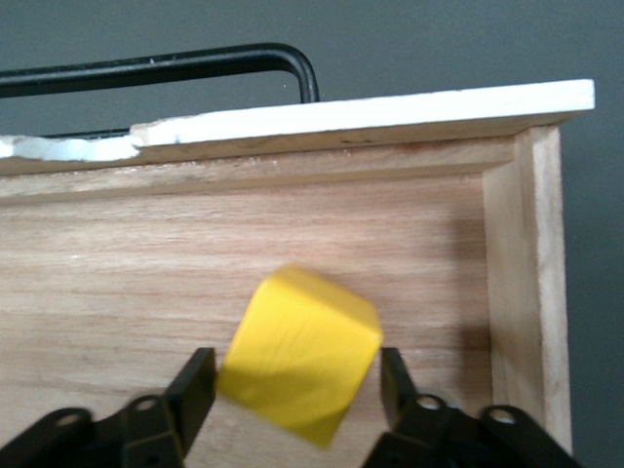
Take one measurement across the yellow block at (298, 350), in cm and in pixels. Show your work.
Actual size ≈ 5.3 cm
Opposite edges: (242, 322), (361, 382)
Size in pixels = √((361 − 242)² + (382 − 322)²) = 133 px
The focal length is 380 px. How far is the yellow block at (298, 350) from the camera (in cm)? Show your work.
Distance = focal length × actual size ÷ size in pixels = 380 × 5.3 ÷ 133 = 15.1 cm
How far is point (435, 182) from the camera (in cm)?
20.5
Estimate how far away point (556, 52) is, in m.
0.257
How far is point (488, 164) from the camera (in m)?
0.170
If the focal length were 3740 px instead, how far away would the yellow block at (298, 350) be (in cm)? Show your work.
Distance = focal length × actual size ÷ size in pixels = 3740 × 5.3 ÷ 133 = 149.0 cm
